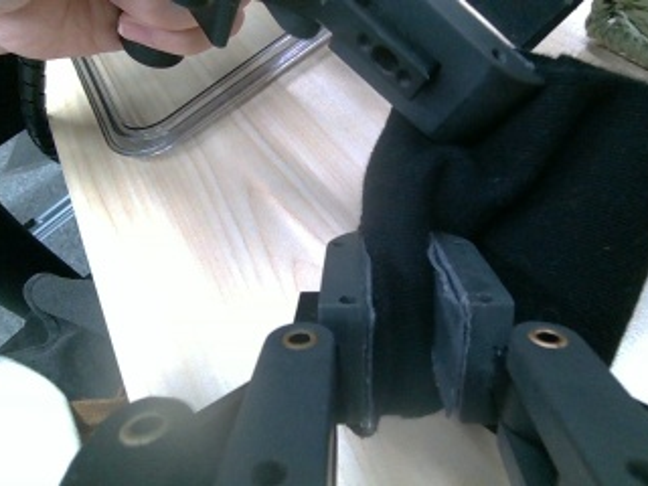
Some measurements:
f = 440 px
the surface at (391, 456) vs the black sock seen at (537, 203) nearer camera: the black sock seen at (537, 203)
nearest to cam (the surface at (292, 25)|the surface at (73, 73)): the surface at (292, 25)
distance from camera to the surface at (55, 288): 285mm
the surface at (440, 264) distance from viewpoint: 86mm
the surface at (507, 260) distance from viewpoint: 87mm
